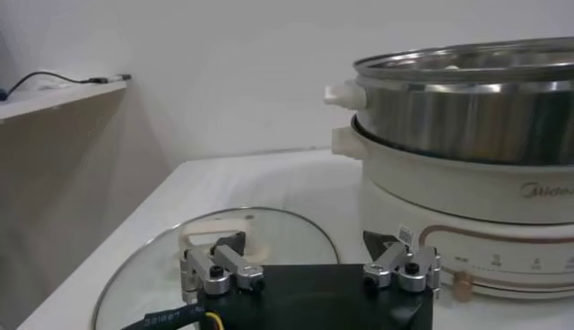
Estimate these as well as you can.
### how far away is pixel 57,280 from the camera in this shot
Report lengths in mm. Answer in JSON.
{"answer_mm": 925}

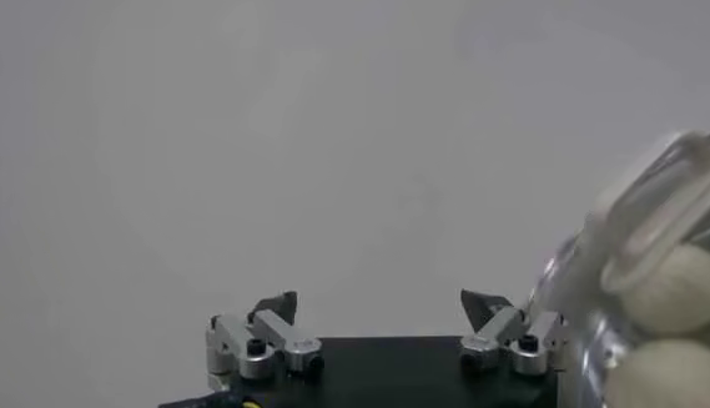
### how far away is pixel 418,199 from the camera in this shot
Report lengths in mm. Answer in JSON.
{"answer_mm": 583}

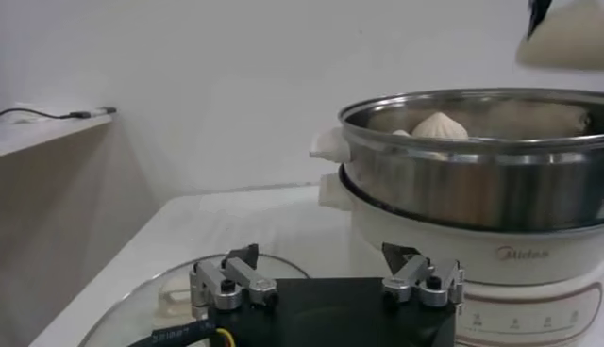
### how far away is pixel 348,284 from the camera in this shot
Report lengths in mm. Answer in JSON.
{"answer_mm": 169}

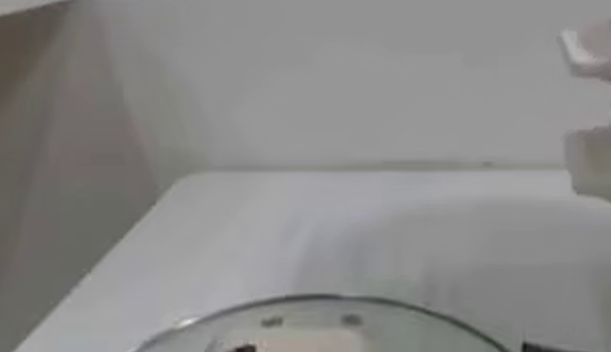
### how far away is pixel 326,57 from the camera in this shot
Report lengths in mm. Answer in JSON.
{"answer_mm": 684}

